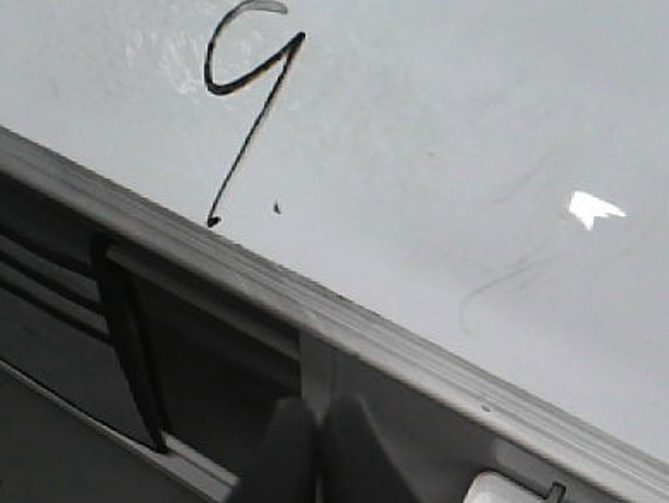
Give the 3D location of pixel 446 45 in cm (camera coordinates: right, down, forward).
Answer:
(4.2, -7.8, 31.5)

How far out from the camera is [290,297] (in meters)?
0.349

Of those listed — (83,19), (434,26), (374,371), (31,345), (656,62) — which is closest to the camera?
(656,62)

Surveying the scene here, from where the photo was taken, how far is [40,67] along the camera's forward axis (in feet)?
1.288

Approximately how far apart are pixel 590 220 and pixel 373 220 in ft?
0.272

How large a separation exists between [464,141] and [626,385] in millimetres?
106

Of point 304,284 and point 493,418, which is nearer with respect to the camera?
point 493,418

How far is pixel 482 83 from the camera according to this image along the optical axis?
1.022 feet

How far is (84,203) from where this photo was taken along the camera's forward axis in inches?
15.15

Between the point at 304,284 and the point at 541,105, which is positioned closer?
the point at 541,105

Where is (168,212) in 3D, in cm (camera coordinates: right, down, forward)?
(-7.4, -1.8, 37.2)

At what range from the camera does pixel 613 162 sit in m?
0.297

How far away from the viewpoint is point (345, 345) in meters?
0.339

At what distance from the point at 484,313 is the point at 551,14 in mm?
112

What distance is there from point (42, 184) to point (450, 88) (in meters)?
0.200

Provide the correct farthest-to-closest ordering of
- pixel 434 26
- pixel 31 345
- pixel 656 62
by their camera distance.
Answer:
pixel 31 345, pixel 434 26, pixel 656 62

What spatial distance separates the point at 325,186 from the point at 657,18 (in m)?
0.137

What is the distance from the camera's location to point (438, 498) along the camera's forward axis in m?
0.507

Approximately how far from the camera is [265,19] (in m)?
0.344

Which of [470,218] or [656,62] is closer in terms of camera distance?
[656,62]

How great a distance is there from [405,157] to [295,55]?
0.063m

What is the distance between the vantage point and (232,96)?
35.4 centimetres

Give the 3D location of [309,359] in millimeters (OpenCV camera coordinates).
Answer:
(-14, 59, 457)
